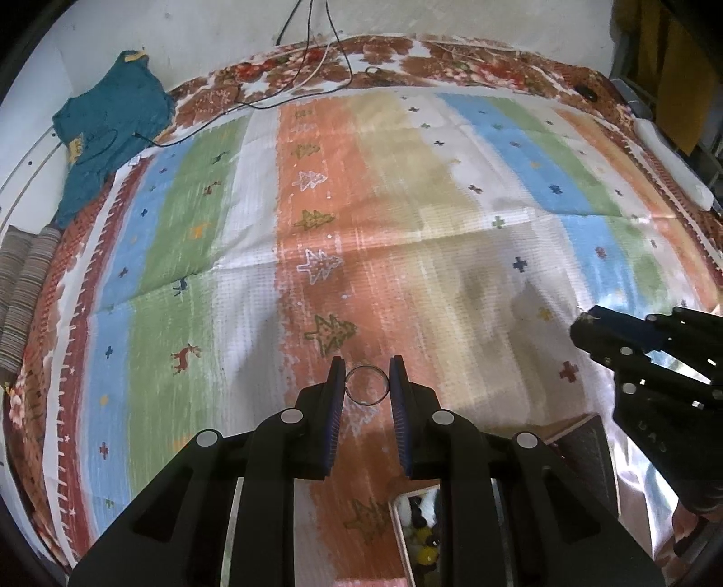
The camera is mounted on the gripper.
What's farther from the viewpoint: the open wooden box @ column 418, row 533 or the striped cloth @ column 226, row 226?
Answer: The striped cloth
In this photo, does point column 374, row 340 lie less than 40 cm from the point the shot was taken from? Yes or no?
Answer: Yes
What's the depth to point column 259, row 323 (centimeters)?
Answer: 22.2 cm
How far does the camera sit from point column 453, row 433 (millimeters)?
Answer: 69 mm
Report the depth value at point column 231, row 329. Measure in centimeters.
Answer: 21.9 cm
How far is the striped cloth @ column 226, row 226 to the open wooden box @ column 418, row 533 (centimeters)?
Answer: 34.4 cm
